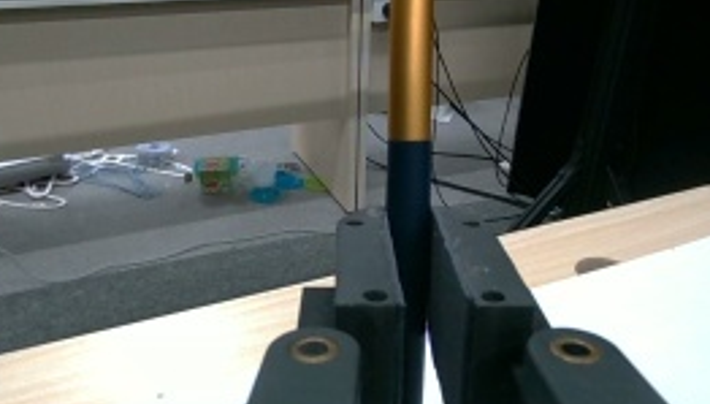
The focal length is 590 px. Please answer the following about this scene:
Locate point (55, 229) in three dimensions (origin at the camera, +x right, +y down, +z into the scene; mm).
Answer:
(-883, 81, 1736)

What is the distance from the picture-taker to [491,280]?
8.3cm

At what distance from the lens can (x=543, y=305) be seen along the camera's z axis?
1.324 ft

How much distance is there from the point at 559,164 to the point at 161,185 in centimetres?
127.8

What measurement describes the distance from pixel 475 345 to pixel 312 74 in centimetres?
157.7

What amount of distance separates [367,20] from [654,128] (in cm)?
75.4

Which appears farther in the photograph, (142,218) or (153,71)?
(142,218)

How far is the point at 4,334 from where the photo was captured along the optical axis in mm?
1327

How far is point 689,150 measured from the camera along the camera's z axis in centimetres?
122.3

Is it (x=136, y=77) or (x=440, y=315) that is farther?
(x=136, y=77)

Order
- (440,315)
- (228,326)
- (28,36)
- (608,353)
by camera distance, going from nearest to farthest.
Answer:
(608,353) < (440,315) < (228,326) < (28,36)

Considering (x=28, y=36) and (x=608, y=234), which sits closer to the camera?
(x=608, y=234)

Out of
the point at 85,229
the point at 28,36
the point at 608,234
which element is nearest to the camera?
the point at 608,234

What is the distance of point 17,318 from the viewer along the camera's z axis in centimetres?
137.6

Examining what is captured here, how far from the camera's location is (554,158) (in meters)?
1.522

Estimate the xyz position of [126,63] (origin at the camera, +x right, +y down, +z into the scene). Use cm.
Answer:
(-54.8, -33.0, 141.8)

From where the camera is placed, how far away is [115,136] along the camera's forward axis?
4.953 ft

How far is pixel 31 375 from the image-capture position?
37.3 cm

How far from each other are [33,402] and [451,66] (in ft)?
5.165

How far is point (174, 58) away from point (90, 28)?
0.645 feet

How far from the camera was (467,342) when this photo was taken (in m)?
0.079

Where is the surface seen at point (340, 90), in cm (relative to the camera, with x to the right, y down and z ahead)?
(-4.1, -31.0, 166.0)

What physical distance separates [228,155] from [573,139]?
1.185m
